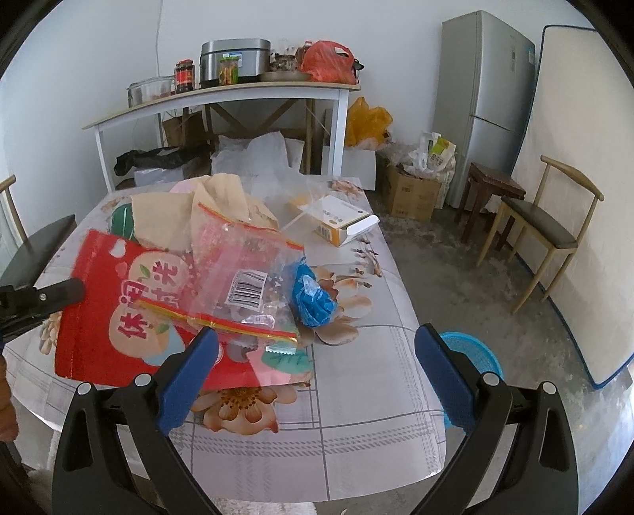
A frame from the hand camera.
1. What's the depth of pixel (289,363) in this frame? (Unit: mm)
180 millimeters
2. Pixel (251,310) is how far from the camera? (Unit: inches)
6.9 inches
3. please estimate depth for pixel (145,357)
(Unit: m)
0.125 meters
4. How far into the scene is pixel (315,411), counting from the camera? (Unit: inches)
6.5 inches
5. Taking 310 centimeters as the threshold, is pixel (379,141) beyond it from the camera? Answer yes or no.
no
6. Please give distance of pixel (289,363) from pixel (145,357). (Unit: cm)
11.0 centimeters
